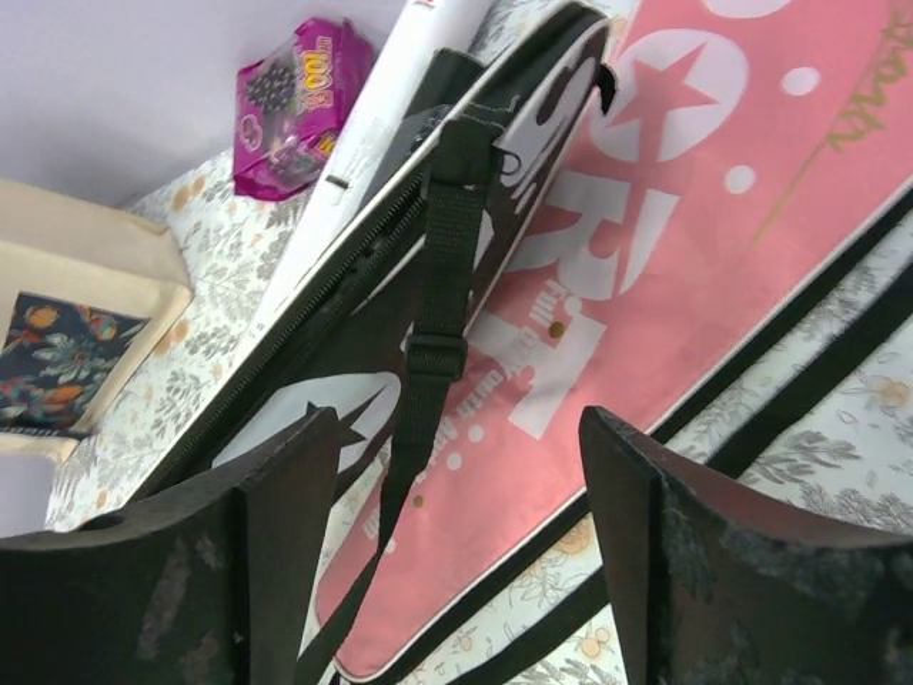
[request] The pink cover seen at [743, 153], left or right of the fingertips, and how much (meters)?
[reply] 0.163 m to the right.
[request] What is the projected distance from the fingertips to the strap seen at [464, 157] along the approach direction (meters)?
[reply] 0.087 m.
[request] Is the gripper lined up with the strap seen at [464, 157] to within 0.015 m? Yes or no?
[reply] No.
